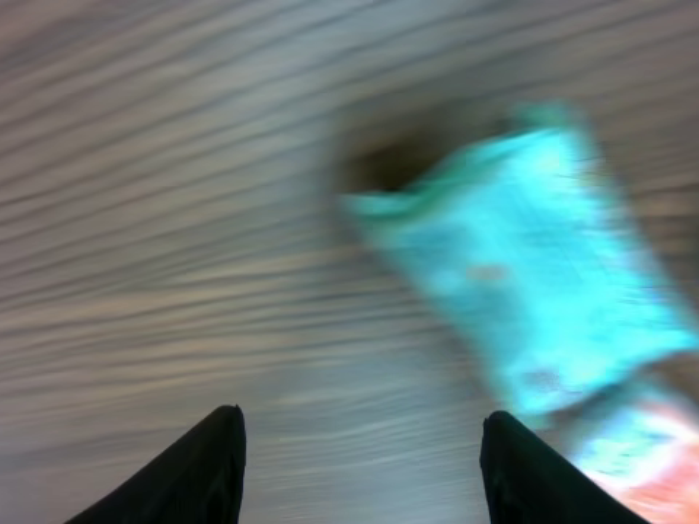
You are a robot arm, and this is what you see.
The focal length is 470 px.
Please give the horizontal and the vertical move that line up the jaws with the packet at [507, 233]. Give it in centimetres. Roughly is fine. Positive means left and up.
-5, +1
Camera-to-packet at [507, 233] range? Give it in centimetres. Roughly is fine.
17
